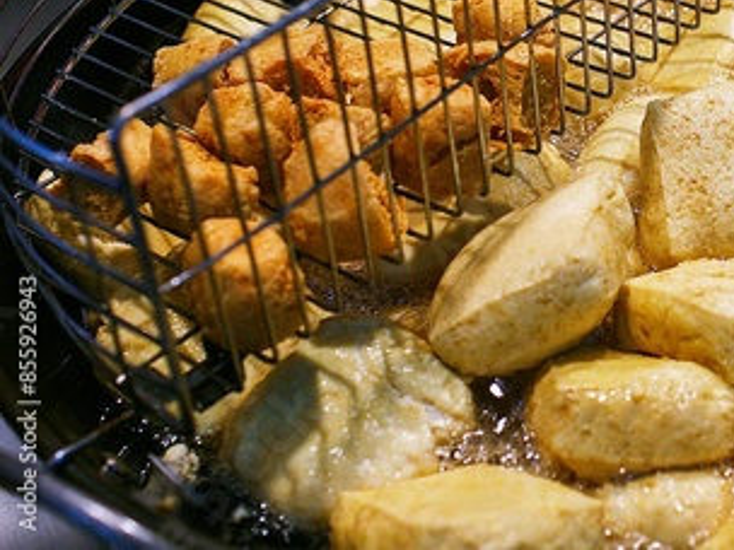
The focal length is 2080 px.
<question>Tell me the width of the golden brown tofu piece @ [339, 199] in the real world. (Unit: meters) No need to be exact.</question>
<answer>0.04m</answer>
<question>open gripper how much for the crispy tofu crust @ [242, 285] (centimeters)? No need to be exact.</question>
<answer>3cm</answer>
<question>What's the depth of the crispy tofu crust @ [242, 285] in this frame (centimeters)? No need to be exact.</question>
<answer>51cm</answer>
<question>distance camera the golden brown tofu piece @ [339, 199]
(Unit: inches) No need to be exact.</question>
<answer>21in</answer>
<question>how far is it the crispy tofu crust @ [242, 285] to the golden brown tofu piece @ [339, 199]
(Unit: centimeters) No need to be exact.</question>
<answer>4cm</answer>
